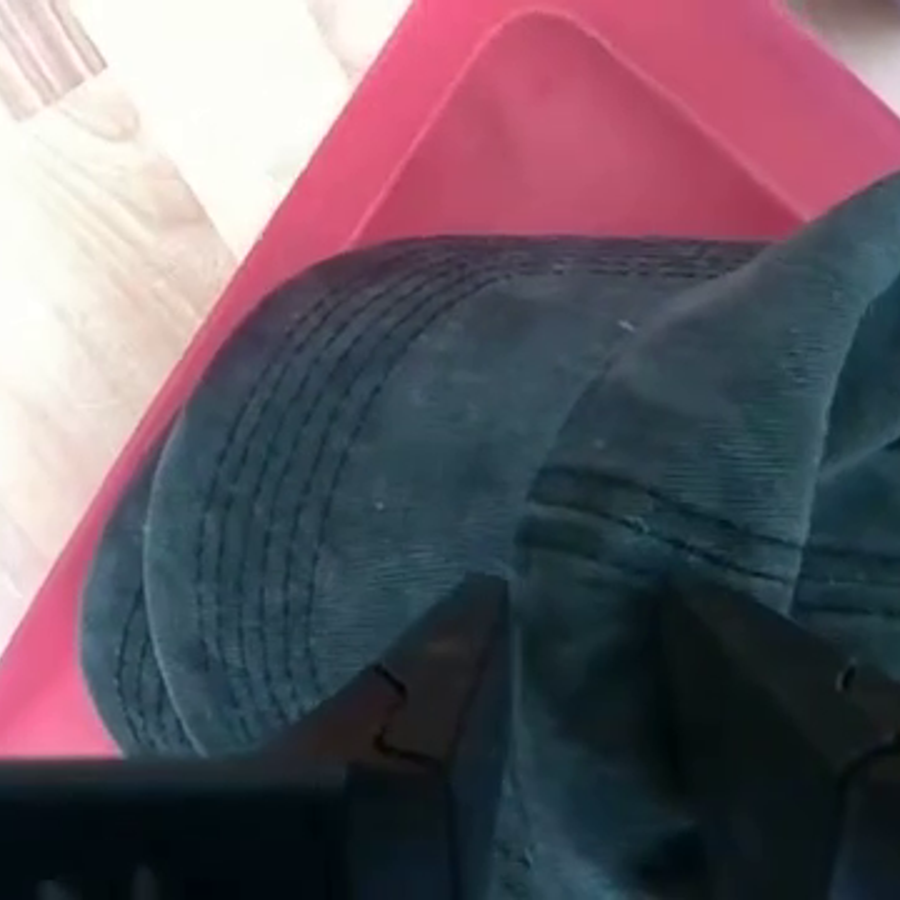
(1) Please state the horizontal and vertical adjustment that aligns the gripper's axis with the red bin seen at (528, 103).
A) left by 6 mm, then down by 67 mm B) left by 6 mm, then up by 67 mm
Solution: B)
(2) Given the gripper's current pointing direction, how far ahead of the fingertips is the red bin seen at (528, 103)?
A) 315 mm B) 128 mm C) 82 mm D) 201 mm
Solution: B)
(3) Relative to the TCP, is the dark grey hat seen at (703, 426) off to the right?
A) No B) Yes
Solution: B)
